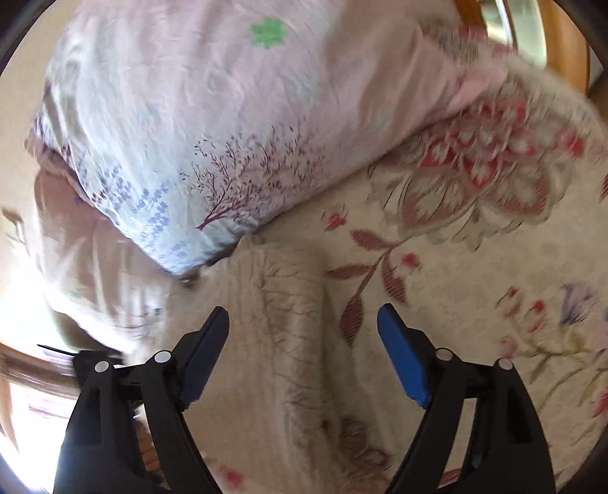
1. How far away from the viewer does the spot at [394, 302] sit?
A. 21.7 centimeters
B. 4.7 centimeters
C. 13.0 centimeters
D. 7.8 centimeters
C
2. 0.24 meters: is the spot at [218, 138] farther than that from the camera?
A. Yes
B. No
B
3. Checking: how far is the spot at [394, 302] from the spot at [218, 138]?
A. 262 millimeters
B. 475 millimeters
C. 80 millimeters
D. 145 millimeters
D
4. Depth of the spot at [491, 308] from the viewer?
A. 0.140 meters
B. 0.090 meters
B
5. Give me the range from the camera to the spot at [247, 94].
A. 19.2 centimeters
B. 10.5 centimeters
B
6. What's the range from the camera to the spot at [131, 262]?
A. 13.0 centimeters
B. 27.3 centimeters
B
